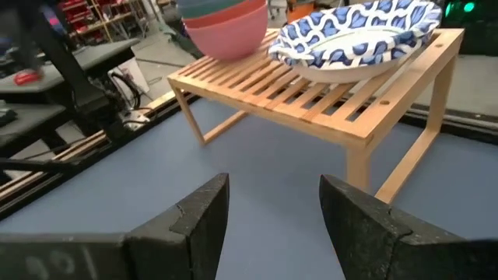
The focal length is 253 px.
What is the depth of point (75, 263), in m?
0.035
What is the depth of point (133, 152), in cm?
65.0
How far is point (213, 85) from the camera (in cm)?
39.6
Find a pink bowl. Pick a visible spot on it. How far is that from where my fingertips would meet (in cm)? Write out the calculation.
Where the fingertips would meet: at (279, 185), depth: about 10.9 cm
Pink bowl: at (232, 35), depth: about 41.3 cm
Forward = object depth - fingertip depth = 41.3 - 10.9 = 30.4 cm
Right of the fingertips: about -4.6 cm
Down from the fingertips: about -19.5 cm
Straight-line distance = sqrt(forward^2 + right^2 + down^2) = sqrt(30.4^2 + (-4.6)^2 + (-19.5)^2) = 36.4 cm
